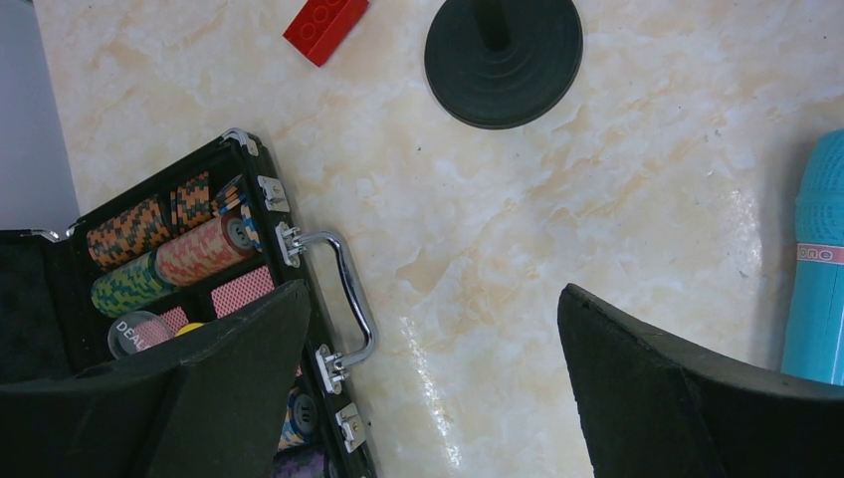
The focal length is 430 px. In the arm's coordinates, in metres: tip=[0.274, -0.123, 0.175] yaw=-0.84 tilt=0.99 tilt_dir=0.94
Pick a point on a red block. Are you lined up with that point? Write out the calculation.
Red block: pixel (326, 19)
Going straight down, the gripper lands at: (497, 285)
Gap right in the image ≈ -0.123 m
Gap up in the image ≈ 0.201 m
Image right, in the arm's axes = (cos(yaw), sin(yaw)) = (cos(-0.84), sin(-0.84)) = (0.667, -0.745)
Image up, in the arm's axes = (-sin(yaw), cos(yaw)) = (0.745, 0.667)
Move = gap right * image right + gap up * image up = -0.123 * (0.667, -0.745) + 0.201 * (0.745, 0.667) = (0.068, 0.226) m
Goal = tip + move = (0.274, -0.123) + (0.068, 0.226) = (0.342, 0.103) m
Length of the move = sqrt(0.068^2 + 0.226^2) = 0.236 m
Lined up (within 0.02 m)? 0.236 >= 0.02, so no
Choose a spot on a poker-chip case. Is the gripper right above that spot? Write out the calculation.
Poker-chip case: pixel (54, 326)
Going straight down, the gripper lands at: (497, 285)
Gap right in the image ≈ -0.373 m
Gap up in the image ≈ -0.039 m
Image right, in the arm's axes = (cos(yaw), sin(yaw)) = (cos(-0.84), sin(-0.84)) = (0.667, -0.745)
Image up, in the arm's axes = (-sin(yaw), cos(yaw)) = (0.745, 0.667)
Move = gap right * image right + gap up * image up = -0.373 * (0.667, -0.745) + (-0.039) * (0.745, 0.667) = (-0.278, 0.252) m
Goal = tip + move = (0.274, -0.123) + (-0.278, 0.252) = (-0.004, 0.129) m
Length of the move = sqrt((-0.278)^2 + 0.252^2) = 0.375 m
Lined up (within 0.02 m)? 0.375 >= 0.02, so no
